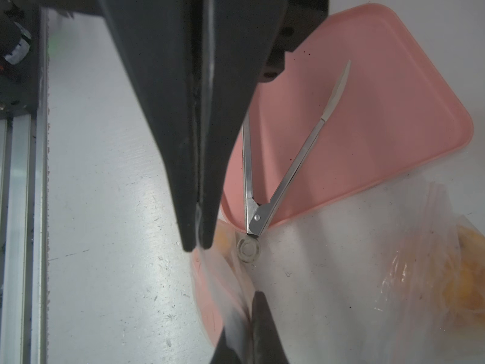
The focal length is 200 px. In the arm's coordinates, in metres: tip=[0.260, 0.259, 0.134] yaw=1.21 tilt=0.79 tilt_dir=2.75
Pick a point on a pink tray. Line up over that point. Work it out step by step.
Pink tray: at (399, 122)
Going straight down, the gripper lands at: (235, 283)
Offset right in the image ≈ 0.207 m
Offset up in the image ≈ 0.177 m
Image right, in the arm's axes = (cos(yaw), sin(yaw)) = (cos(1.21), sin(1.21)) = (0.353, 0.936)
Image up, in the arm's axes = (-sin(yaw), cos(yaw)) = (-0.936, 0.353)
Move = offset right × image right + offset up × image up = 0.207 × (0.353, 0.936) + 0.177 × (-0.936, 0.353) = (-0.093, 0.256) m
New position = tip + move = (0.260, 0.259) + (-0.093, 0.256) = (0.167, 0.515) m
Length of the move = √((-0.093)² + 0.256²) = 0.272 m
Lined up before moving (within 0.02 m)? 0.272 ≥ 0.02, so no
